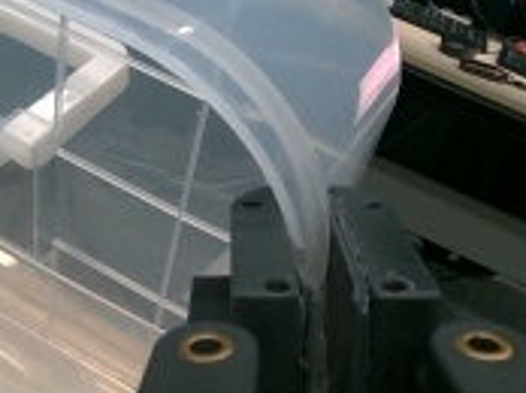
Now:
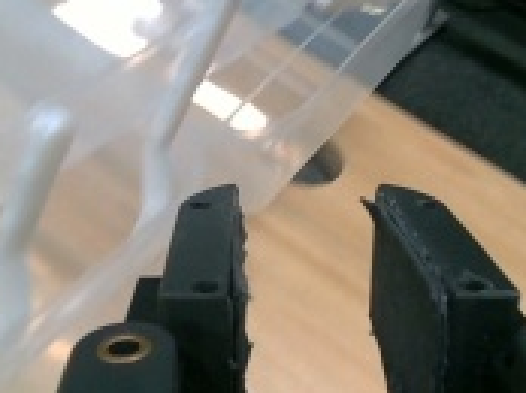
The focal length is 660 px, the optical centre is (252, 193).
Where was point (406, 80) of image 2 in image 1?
hidden
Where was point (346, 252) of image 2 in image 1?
out of view
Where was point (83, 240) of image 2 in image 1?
out of view
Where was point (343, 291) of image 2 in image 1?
out of view
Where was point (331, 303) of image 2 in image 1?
out of view
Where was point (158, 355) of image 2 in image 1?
on the gripper
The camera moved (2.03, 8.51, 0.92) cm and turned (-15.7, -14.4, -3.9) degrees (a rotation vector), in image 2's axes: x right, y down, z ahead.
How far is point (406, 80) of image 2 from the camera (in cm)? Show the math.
Same point in image 1: hidden, so can't triangulate
Depth by eye ~ 159.2 cm
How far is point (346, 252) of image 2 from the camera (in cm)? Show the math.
Same point in image 1: out of view, so can't triangulate
Depth by eye ~ 34.0 cm
